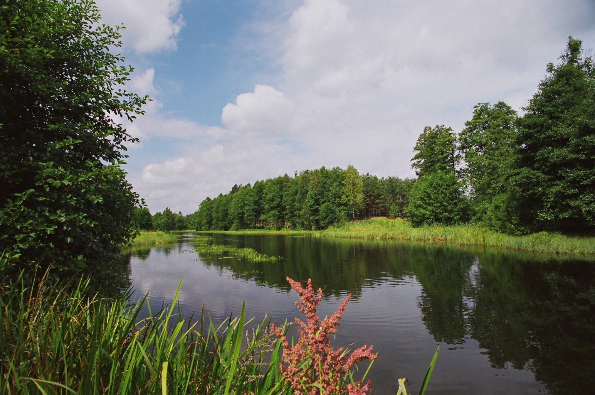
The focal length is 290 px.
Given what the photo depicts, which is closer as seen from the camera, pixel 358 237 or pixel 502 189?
pixel 502 189

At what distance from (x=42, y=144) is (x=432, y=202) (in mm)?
42283

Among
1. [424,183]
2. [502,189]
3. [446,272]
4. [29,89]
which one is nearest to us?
[29,89]

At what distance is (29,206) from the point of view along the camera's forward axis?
182 inches

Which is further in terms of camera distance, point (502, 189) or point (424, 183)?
point (424, 183)

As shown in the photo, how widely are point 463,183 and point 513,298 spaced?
3459 cm

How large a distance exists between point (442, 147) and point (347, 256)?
30.5m

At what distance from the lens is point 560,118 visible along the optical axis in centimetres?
2233

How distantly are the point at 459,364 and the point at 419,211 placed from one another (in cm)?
3853

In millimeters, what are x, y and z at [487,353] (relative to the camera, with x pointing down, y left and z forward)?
(3726, -4526, 6941)

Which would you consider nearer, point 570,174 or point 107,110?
point 107,110

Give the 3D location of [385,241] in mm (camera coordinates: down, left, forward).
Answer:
(5405, -10928, 35969)

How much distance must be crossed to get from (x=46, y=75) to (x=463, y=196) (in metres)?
45.4

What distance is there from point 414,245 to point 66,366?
31640 millimetres

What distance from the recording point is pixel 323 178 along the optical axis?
228ft

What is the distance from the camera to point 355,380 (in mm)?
5938

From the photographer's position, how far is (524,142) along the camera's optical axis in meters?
24.3

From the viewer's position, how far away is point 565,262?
1719cm

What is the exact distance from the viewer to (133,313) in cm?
305

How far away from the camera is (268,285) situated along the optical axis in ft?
46.3

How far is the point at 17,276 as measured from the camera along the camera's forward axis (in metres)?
4.54

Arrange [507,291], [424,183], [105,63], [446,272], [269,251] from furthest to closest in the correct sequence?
1. [424,183]
2. [269,251]
3. [446,272]
4. [507,291]
5. [105,63]

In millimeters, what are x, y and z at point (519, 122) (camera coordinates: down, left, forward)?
(-6316, -18818, 24656)
